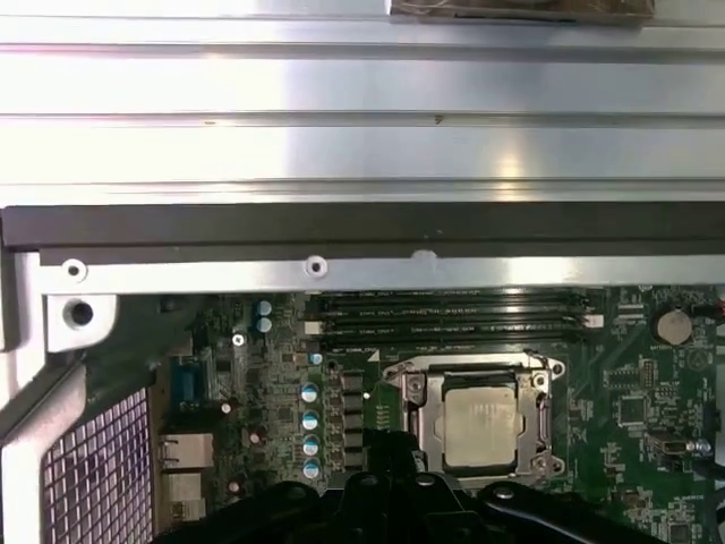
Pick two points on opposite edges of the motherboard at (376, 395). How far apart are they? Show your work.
Actual size ≈ 30.9 cm
Endpoints: (171, 383), (717, 417)
Size in pixels = √((717 - 171)² + (417 - 383)²) = 547 px
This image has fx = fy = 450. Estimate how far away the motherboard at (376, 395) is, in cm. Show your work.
Depth = focal length · actual size / size in pixels = 450 · 30.9 / 547 = 25.4 cm
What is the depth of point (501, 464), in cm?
24.8
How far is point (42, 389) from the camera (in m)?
0.101
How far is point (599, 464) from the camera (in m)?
0.258
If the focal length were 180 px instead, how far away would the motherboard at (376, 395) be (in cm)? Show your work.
Depth = focal length · actual size / size in pixels = 180 · 30.9 / 547 = 10.2 cm
